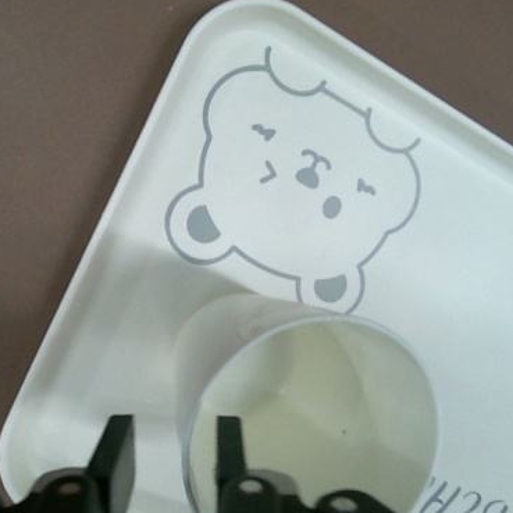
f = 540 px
[INFO] the cup approach-axis distance ahead of gripper: 3.7 cm
[INFO] planar end effector move to the cup: right 5.6 cm and up 0.9 cm
[INFO] the tray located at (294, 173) ahead of fingertips along the gripper's axis: 6.3 cm
[INFO] alignment offset from the gripper axis to the tray: right 4.5 cm and up 9.4 cm
